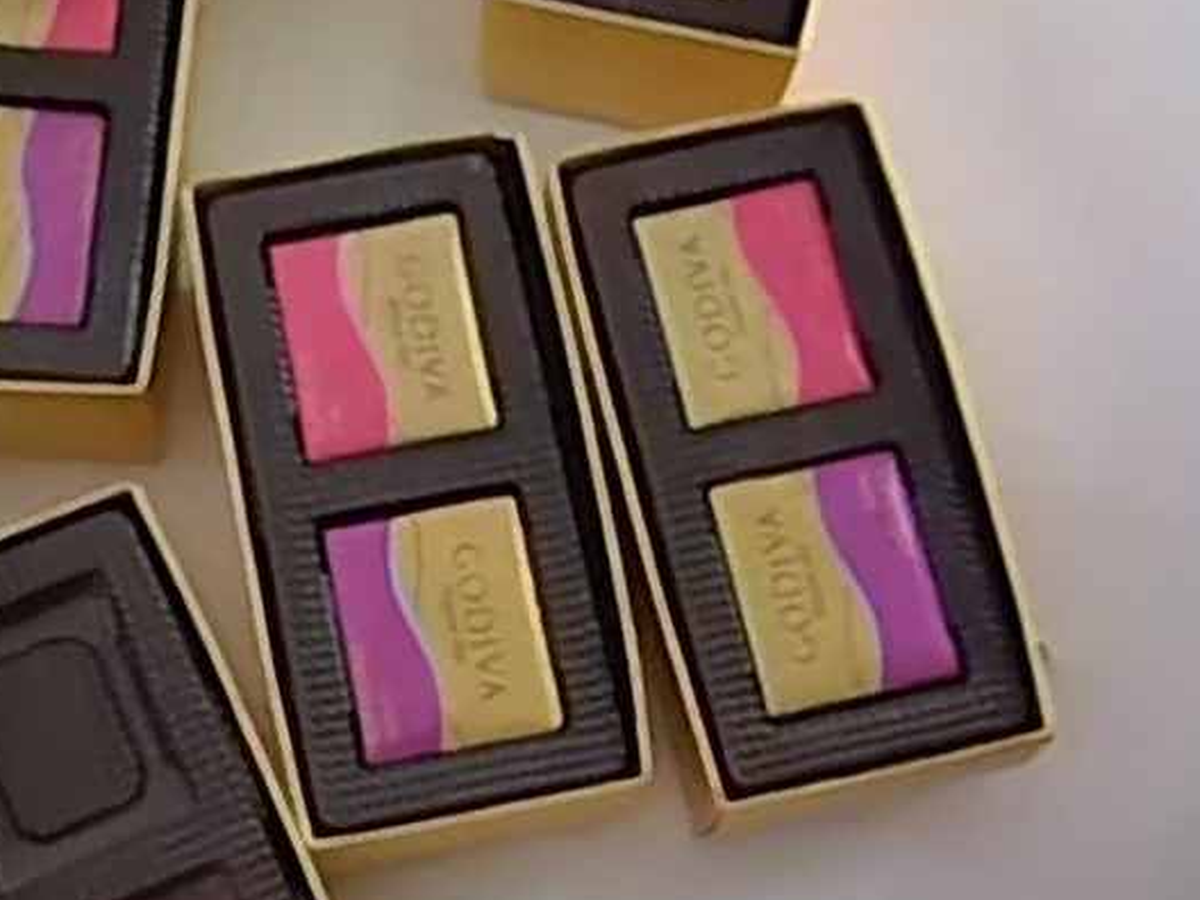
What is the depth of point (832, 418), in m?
0.28
